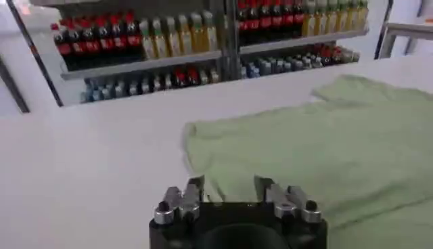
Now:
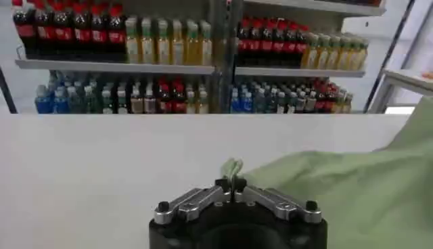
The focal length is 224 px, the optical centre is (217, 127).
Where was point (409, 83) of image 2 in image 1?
[412, 31]
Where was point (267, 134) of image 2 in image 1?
[262, 90]
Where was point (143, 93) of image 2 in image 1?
[164, 85]
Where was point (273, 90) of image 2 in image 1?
[279, 62]
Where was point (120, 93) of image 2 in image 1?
[144, 87]
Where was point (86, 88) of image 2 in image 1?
[116, 88]
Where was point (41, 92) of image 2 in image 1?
[83, 98]
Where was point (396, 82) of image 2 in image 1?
[399, 33]
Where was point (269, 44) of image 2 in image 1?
[268, 20]
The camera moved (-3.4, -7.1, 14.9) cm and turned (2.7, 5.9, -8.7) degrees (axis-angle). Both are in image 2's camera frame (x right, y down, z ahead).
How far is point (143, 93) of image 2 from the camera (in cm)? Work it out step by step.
Same point in image 1: (164, 85)
Lens distortion: small
Corrected for the turn = (164, 85) rotated by (-2.7, -5.9, 8.7) degrees = (146, 85)
Shift in y = 85 - 93 = -8 px, too small to triangulate
Depth by eye ~ 118.6 cm
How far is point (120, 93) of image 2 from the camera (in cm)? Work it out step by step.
Same point in image 1: (144, 87)
Lens distortion: small
Corrected for the turn = (144, 87) rotated by (-2.7, -5.9, 8.7) degrees = (125, 84)
Shift in y = 84 - 93 = -9 px, too small to triangulate
Depth by eye ~ 113.7 cm
